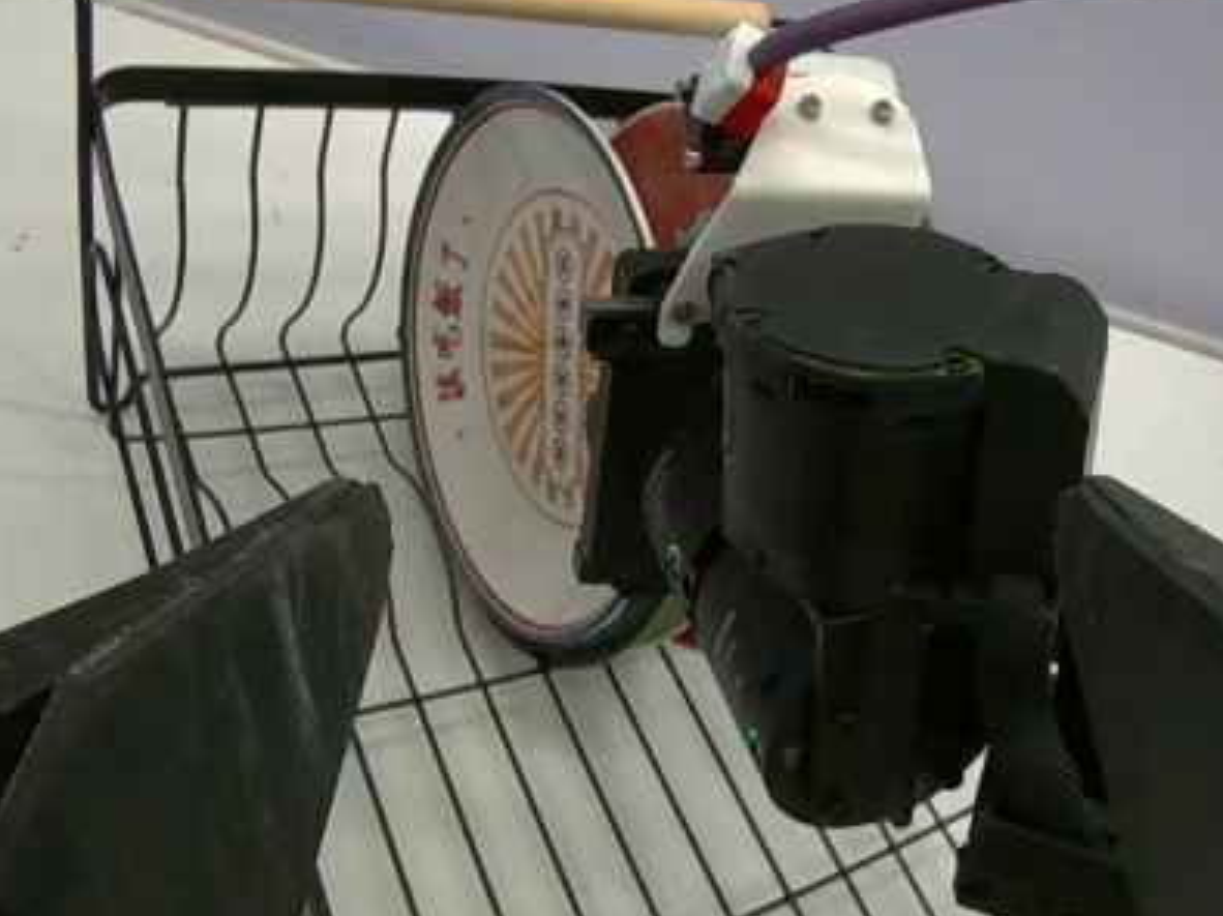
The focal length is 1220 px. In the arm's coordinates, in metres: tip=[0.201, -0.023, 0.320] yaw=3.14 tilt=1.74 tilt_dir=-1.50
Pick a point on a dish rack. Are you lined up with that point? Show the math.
Dish rack: pixel (563, 902)
Where the gripper would land if lowered straight down: below the image
Offset right in the image ≈ 0.057 m
Offset up in the image ≈ 0.095 m
Image right, in the arm's axes = (cos(yaw), sin(yaw)) = (cos(3.14), sin(3.14)) = (-1.000, 0.002)
Image up, in the arm's axes = (-sin(yaw), cos(yaw)) = (-0.002, -1.000)
Move = offset right × image right + offset up × image up = 0.057 × (-1.000, 0.002) + 0.095 × (-0.002, -1.000) = (-0.057, -0.095) m
Target = tip + move = (0.201, -0.023) + (-0.057, -0.095) = (0.144, -0.118) m
Distance to move = √((-0.057)² + (-0.095)²) = 0.111 m
Lined up (within 0.02 m)? 0.111 ≥ 0.02, so no
